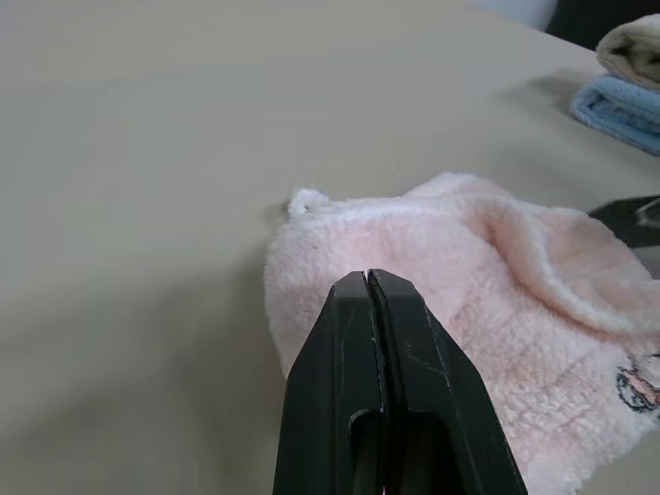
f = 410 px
[request] Hey, which is nearer the camera, pixel (613,271) or pixel (608,87)?
[reply] Pixel (613,271), it seems.
[request] depth of pixel (403,322)
[reply] Roughly 7.1 cm.
[request] i need the depth for pixel (542,438)
[reply] Somewhere near 11.0 cm.
[request] which is nearer, pixel (470,204) or pixel (553,441)
[reply] Pixel (553,441) is in front.
[request] How far does the camera sit from pixel (356,342)?
[reply] About 6.7 cm from the camera.
